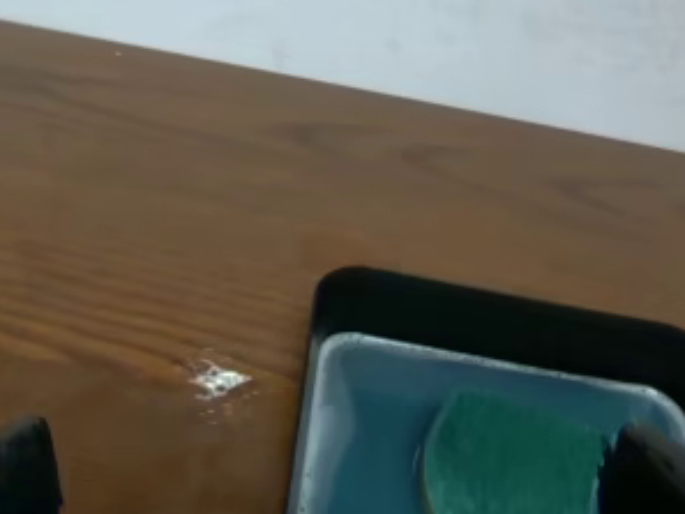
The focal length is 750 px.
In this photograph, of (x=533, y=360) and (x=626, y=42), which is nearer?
(x=533, y=360)

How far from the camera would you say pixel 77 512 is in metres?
0.264

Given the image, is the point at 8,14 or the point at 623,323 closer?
the point at 623,323

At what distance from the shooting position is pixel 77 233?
38.7 centimetres

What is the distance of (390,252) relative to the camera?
426 mm

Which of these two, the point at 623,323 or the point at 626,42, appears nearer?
the point at 623,323

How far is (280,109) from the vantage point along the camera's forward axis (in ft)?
1.790

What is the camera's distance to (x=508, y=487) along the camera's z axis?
27.2 cm

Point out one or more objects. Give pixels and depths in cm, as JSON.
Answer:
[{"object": "sponge", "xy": [524, 494], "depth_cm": 27.0}]

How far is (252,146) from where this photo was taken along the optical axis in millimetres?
493

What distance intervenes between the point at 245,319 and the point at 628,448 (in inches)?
10.91

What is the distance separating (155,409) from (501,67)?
15.78 inches

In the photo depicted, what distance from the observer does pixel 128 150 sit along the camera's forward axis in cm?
46.1

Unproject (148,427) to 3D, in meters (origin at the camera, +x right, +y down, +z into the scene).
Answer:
(-0.076, 0.066, 0.298)

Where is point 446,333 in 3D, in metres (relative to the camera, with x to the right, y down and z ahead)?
(0.047, 0.034, 0.347)

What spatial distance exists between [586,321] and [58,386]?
0.229m

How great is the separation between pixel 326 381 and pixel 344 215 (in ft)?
0.478

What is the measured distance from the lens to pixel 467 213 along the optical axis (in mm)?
478
